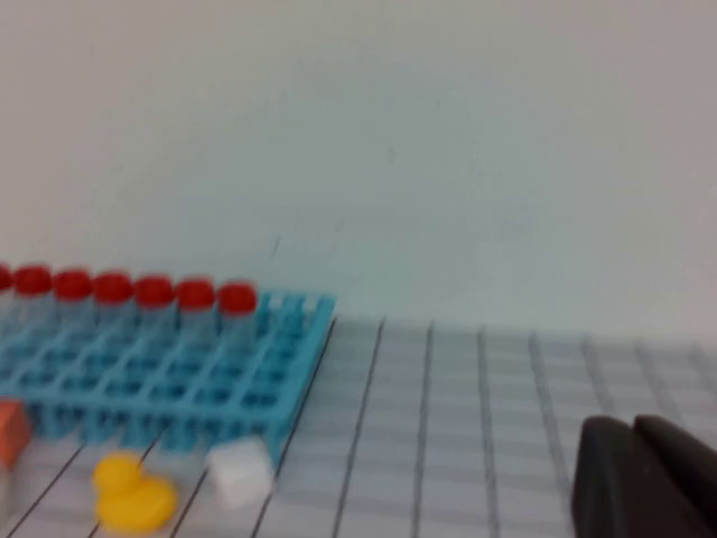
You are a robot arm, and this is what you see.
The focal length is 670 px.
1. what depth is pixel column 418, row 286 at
Along the camera's viewing axis, pixel column 418, row 286 is 0.669 m out.
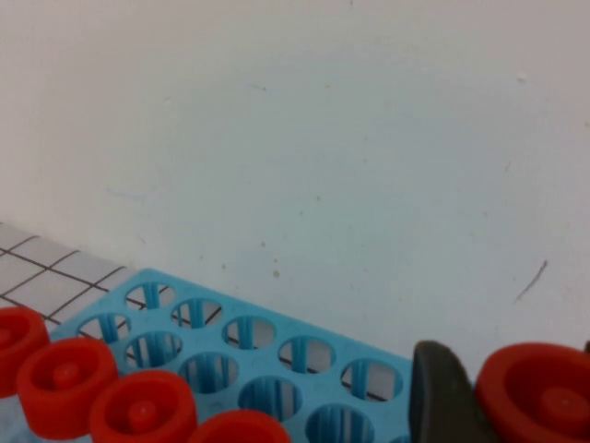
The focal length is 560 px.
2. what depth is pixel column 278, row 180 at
Along the camera's viewing axis, pixel column 278, row 180 is 0.317 m out.
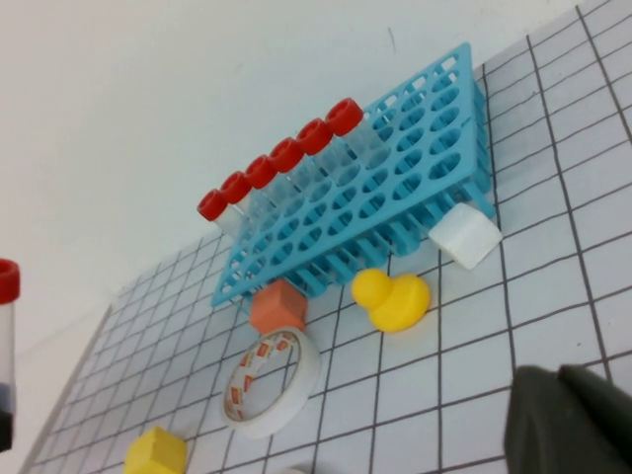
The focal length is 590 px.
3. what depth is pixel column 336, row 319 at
Along the camera's viewing axis, pixel column 336, row 319 is 0.483 m out.
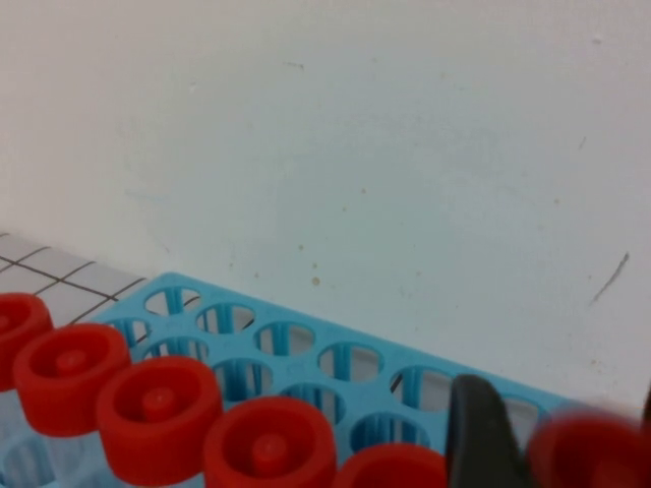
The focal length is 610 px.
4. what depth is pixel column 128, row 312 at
Along the camera's viewing axis, pixel column 128, row 312 is 0.281 m out.
